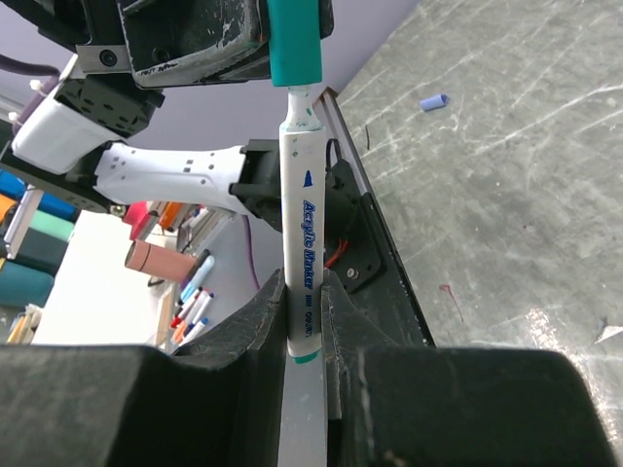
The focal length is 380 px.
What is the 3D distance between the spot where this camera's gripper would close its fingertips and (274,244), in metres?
0.46

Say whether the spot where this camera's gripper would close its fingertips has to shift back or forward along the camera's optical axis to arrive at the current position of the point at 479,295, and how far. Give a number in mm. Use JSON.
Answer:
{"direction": "forward", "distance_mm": 164}

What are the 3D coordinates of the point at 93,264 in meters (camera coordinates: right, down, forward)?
(-1.425, 0.207, 2.403)

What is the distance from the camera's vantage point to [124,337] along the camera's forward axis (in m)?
2.24

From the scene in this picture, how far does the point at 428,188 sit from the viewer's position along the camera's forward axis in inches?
15.76

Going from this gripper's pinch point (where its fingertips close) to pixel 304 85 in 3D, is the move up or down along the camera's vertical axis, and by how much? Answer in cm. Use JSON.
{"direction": "up", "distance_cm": 5.4}

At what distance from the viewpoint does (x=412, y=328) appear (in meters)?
0.35

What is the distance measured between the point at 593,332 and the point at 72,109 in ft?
1.38

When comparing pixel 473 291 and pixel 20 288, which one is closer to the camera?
pixel 473 291

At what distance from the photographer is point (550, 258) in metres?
0.28

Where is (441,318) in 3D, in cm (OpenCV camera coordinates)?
(10.7, 7.6, 33.2)

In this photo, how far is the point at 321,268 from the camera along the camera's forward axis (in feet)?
0.41

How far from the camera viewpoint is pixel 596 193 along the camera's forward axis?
0.893ft

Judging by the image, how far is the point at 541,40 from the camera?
35.8 cm

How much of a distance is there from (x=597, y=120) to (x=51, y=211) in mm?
3041

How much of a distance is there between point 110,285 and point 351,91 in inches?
90.76

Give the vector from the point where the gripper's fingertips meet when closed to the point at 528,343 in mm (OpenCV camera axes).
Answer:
(154, 62, 121)

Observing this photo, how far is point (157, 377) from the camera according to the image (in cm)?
3.7

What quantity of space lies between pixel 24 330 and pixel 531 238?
2.46 metres

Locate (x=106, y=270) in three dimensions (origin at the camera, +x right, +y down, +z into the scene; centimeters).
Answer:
(-135.5, 25.2, 242.4)

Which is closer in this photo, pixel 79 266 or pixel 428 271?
pixel 428 271

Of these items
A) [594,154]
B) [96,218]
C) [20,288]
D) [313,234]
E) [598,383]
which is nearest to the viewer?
[313,234]

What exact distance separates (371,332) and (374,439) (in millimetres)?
57

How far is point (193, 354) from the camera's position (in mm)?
68

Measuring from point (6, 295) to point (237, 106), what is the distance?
2.22 m

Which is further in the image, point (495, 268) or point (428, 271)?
point (428, 271)

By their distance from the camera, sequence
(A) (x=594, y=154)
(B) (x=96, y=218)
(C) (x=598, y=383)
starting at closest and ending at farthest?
1. (C) (x=598, y=383)
2. (A) (x=594, y=154)
3. (B) (x=96, y=218)
